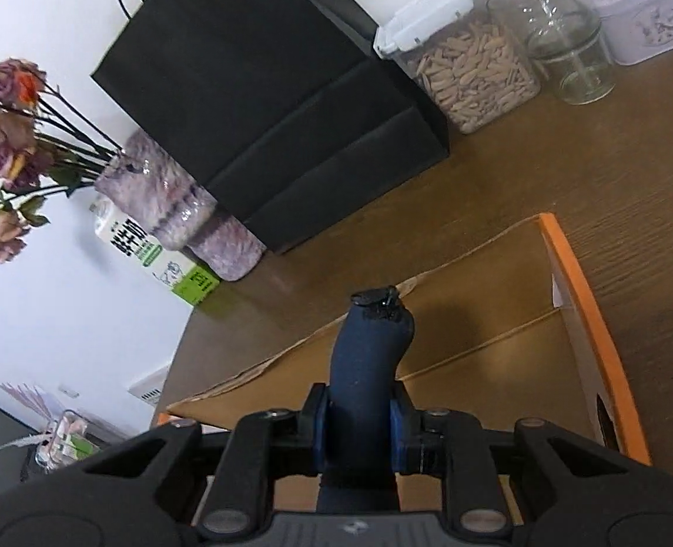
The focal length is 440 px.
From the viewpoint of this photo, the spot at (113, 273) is 82.8 centimetres away.
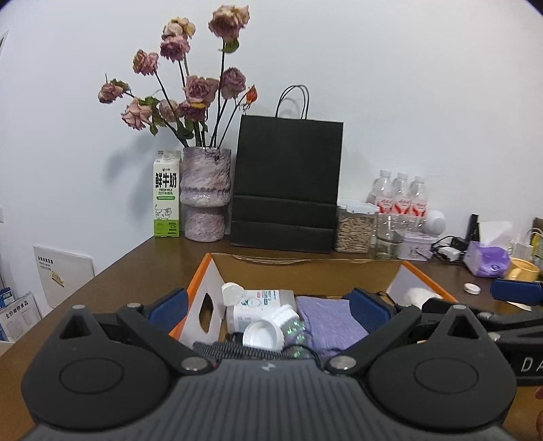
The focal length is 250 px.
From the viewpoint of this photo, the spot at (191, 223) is 63.2 centimetres away.
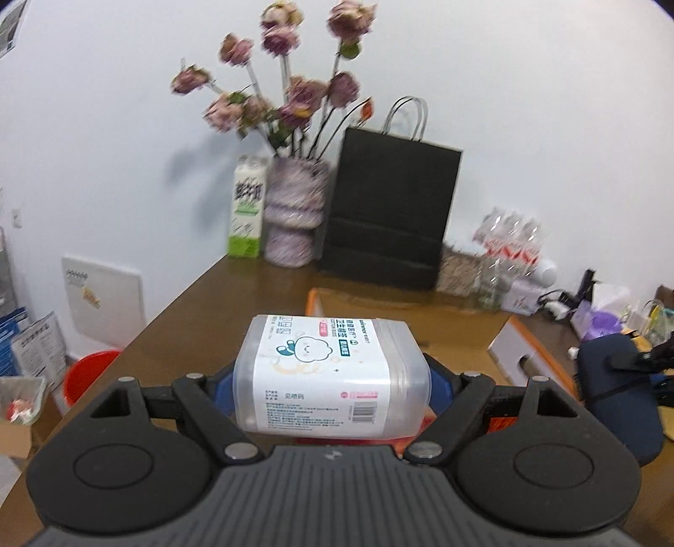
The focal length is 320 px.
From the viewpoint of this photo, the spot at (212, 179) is 74.5 centimetres away.
